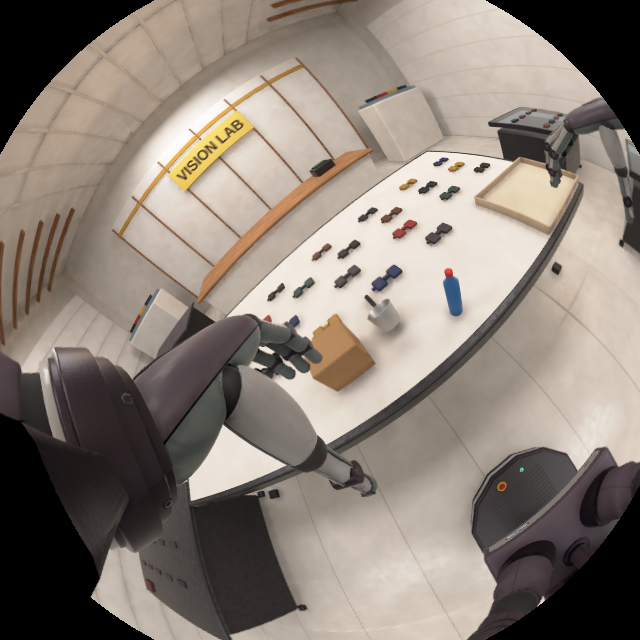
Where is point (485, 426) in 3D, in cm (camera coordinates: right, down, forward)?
(97.9, 63.0, 91.1)

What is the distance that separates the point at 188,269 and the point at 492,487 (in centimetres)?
541.2

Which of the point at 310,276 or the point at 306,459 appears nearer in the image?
the point at 306,459

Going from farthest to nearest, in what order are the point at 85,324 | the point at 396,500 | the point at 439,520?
the point at 85,324 > the point at 396,500 > the point at 439,520

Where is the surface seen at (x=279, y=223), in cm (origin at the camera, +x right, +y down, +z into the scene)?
(-56.8, -135.3, 280.5)

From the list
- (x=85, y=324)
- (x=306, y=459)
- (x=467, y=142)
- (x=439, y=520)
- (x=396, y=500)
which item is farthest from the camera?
(x=85, y=324)

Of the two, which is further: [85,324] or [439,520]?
[85,324]

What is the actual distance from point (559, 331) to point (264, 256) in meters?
3.424

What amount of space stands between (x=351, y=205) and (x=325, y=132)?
3.344 metres

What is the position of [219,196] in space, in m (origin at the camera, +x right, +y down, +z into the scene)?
(-1.962, -2.411, 3.449)

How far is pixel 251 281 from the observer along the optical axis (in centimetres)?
317.7

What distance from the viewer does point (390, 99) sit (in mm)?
2341

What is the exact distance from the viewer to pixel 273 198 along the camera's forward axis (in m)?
3.854

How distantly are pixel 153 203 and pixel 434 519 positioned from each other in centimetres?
570.7

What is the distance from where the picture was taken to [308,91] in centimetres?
257.6

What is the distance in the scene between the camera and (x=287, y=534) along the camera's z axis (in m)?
1.129

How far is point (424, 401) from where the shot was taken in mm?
1246

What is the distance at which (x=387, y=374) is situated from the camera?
711 mm

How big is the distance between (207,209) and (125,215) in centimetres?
189.3

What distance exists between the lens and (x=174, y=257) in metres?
3.780

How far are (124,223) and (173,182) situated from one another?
137.3 centimetres

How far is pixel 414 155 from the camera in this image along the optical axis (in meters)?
3.177
